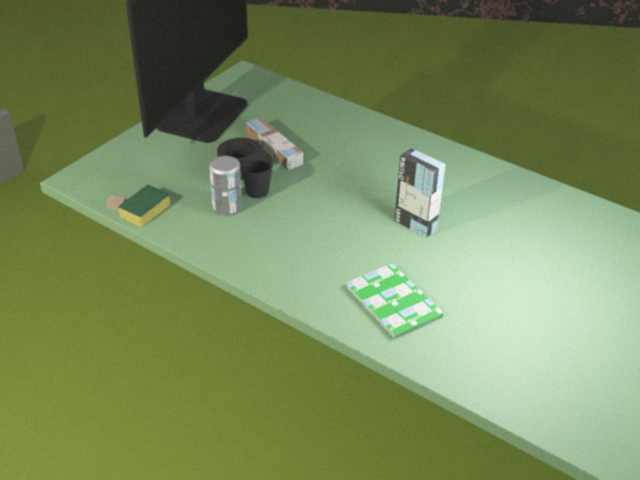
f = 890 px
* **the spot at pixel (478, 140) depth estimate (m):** 3.50
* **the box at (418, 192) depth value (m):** 1.88
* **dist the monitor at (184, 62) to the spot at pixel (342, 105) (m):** 0.45
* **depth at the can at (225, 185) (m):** 1.93
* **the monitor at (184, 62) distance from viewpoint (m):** 2.12
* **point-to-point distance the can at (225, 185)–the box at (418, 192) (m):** 0.42
